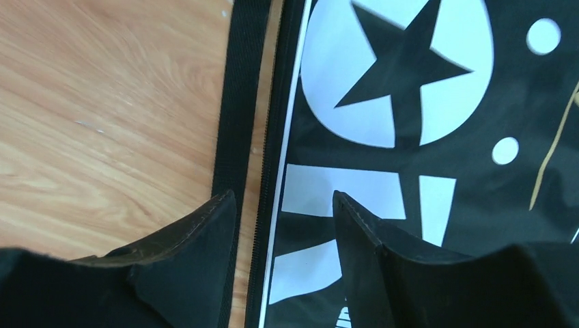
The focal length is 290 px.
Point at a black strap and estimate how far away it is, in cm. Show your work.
Position in the image: (248, 26)
Edge pixels: (215, 160), (248, 164)
Size in the image = sqrt((248 - 215)**2 + (164 - 160)**2) = 33 px
Actual size ~ 1.9 cm
Distance = focal length * actual size / size in the image = 290 * 1.9 / 33 = 16.7 cm
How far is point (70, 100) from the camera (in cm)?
14.5
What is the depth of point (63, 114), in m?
0.14
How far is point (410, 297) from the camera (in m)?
0.06
